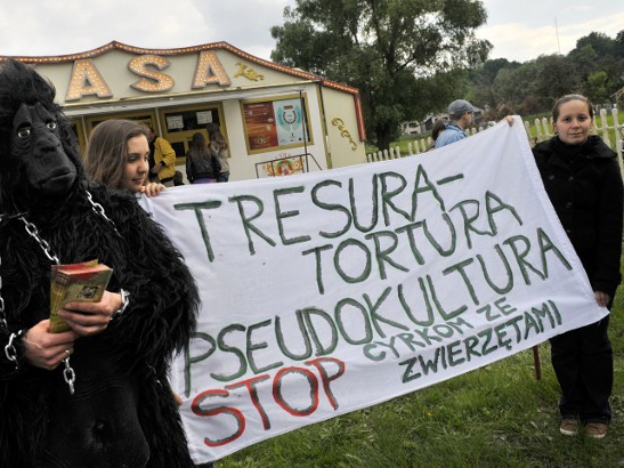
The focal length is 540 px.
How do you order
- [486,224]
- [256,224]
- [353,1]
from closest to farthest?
[256,224]
[486,224]
[353,1]

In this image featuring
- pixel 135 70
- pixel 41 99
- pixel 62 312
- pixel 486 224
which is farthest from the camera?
pixel 135 70

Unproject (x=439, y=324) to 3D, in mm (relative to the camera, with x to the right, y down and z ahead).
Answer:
(636, 452, 2706)

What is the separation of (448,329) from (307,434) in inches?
47.2

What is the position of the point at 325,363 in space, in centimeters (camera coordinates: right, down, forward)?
(6, 58, 243)

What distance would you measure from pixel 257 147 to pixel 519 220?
11909mm

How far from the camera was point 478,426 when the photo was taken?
3.16 meters

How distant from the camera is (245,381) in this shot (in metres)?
2.30

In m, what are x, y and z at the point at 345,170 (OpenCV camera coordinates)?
(0.17, -0.32, 2.75)

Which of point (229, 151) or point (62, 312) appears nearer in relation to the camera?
point (62, 312)

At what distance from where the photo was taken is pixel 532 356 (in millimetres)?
3996

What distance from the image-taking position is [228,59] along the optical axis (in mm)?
13842

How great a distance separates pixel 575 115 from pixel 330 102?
13.4 meters

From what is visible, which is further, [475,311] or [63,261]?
[475,311]

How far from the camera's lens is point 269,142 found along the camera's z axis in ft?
48.0

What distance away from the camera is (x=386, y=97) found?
25029 millimetres

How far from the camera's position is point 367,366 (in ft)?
8.15

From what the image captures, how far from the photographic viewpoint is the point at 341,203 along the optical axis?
2721 mm

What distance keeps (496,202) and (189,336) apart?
2.01 m

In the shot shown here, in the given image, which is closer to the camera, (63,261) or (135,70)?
(63,261)

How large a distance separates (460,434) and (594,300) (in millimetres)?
1044

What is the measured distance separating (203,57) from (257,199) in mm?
11941

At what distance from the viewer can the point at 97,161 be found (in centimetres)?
215
